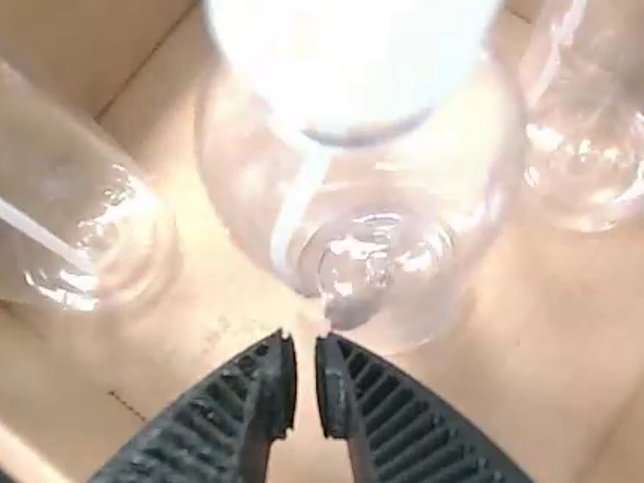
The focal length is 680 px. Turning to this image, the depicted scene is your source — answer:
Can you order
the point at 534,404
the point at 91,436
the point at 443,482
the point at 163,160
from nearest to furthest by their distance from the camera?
1. the point at 443,482
2. the point at 91,436
3. the point at 534,404
4. the point at 163,160

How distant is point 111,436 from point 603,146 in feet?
0.42

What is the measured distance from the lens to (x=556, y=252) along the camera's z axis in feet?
0.53

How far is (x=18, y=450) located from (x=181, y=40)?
0.395ft

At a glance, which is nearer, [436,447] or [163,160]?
[436,447]

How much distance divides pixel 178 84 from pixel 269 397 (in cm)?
10.3

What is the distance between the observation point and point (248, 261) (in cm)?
17.2

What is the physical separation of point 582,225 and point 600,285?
0.01 metres

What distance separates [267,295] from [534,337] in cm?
6.6

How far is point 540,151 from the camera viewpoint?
0.16 metres

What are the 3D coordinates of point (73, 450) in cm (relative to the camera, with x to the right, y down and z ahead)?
(-4.3, 3.7, 12.0)

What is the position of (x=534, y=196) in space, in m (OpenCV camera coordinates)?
(0.052, -0.011, 0.164)

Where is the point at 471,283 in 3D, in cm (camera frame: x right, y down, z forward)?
(3.6, 1.0, 16.2)

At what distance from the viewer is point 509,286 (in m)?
0.16

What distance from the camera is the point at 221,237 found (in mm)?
175

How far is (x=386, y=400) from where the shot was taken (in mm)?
110

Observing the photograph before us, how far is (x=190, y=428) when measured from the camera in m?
0.10

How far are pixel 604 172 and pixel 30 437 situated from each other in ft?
0.44

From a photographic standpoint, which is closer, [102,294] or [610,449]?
[610,449]

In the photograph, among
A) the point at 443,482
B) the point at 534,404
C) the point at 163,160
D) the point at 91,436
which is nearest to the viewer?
the point at 443,482

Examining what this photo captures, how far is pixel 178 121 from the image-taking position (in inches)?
7.28

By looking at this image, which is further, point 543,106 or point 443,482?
point 543,106

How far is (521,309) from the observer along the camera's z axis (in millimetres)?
159
